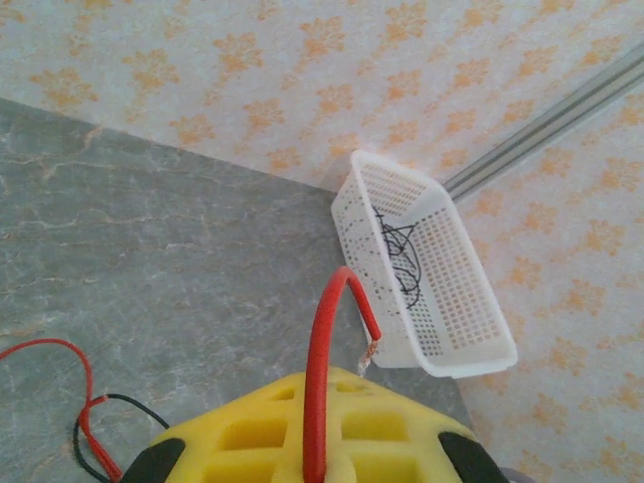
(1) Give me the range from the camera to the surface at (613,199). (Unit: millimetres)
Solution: I'd say 577 millimetres.
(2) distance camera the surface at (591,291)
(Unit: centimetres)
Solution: Maybe 58.5 centimetres.
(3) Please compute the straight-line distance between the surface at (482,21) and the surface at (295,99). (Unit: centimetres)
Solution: approx 24.0 centimetres
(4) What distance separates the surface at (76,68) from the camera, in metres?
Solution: Roughly 0.402 metres.
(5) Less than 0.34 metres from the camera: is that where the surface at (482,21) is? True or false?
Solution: false
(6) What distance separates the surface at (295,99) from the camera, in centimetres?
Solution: The depth is 50.6 centimetres.
